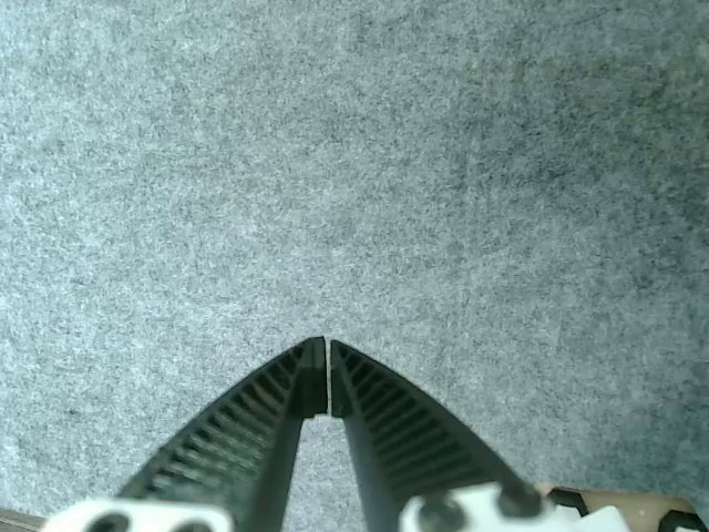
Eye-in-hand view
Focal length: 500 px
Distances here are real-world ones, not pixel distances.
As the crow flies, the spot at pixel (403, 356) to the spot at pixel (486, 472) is 17.8 cm.
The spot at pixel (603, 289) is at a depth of 23.7 cm.
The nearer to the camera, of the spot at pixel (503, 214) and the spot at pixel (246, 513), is the spot at pixel (246, 513).
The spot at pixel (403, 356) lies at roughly 26.1 cm from the camera.
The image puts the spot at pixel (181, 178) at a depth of 27.3 cm.
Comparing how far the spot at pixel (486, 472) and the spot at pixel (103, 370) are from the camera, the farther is the spot at pixel (103, 370).
